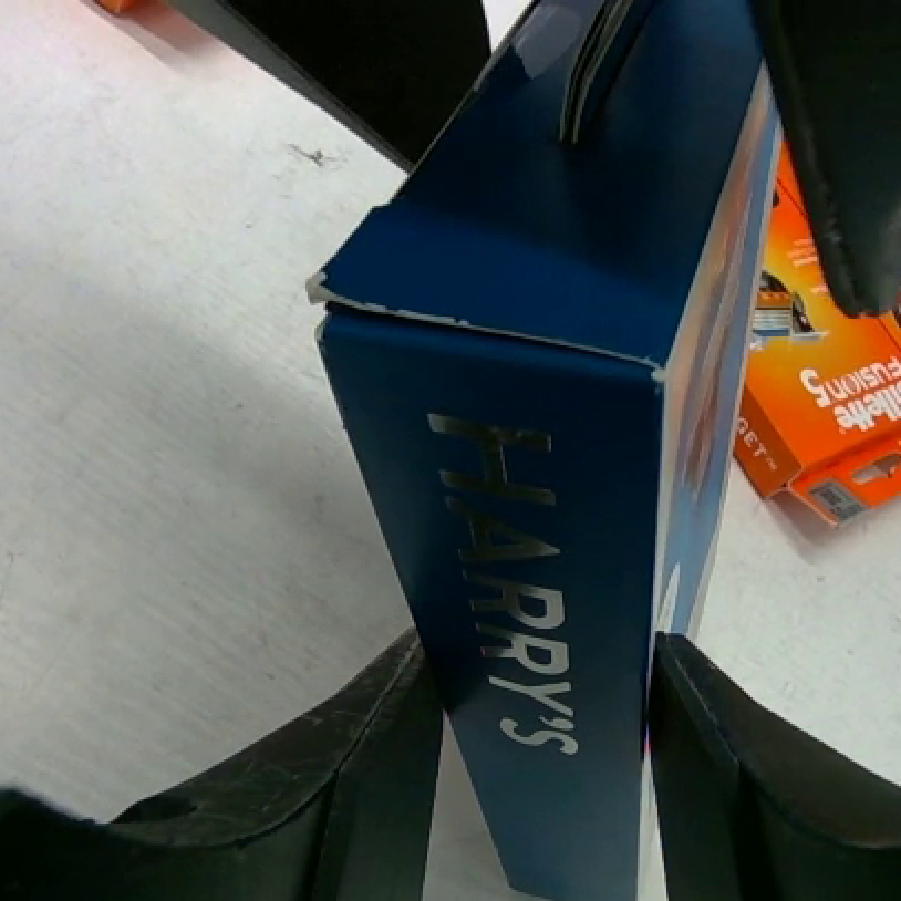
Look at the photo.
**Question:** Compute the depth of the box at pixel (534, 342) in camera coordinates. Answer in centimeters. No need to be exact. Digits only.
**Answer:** 7

